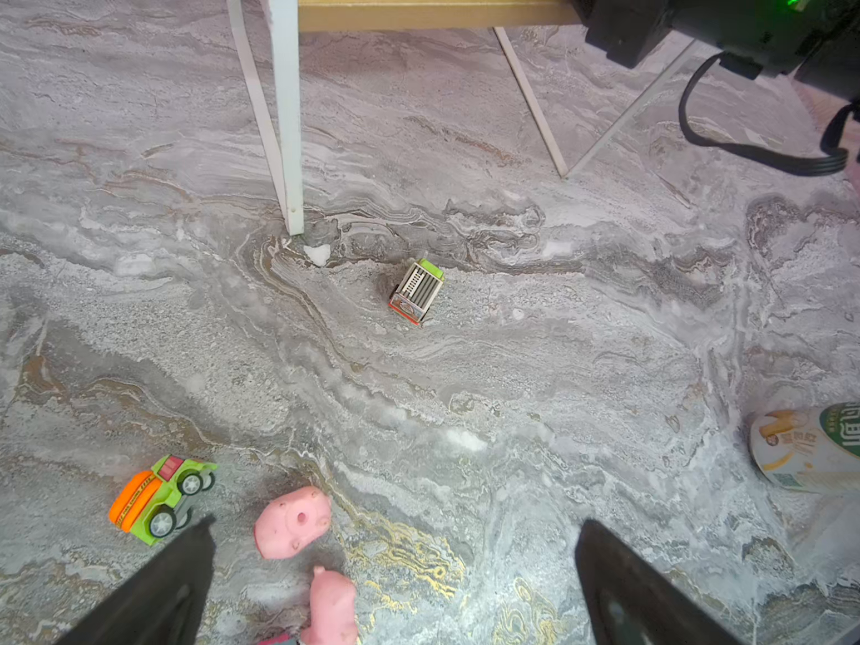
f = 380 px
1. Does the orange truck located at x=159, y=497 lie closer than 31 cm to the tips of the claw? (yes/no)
yes
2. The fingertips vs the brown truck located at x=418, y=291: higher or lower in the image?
In the image, the fingertips appear lower than the brown truck located at x=418, y=291.
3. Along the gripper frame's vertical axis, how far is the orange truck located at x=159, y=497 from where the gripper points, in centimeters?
The up/down offset of the orange truck located at x=159, y=497 from the tool axis, in the gripper's own frame, is 8.7 cm down.
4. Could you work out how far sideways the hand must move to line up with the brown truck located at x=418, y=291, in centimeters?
Roughly 1.7 cm right for the brown truck located at x=418, y=291.
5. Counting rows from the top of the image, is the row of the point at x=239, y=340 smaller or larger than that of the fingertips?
The row number is smaller for the point at x=239, y=340.
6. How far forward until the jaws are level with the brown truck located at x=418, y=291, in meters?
Around 0.192 m to go.
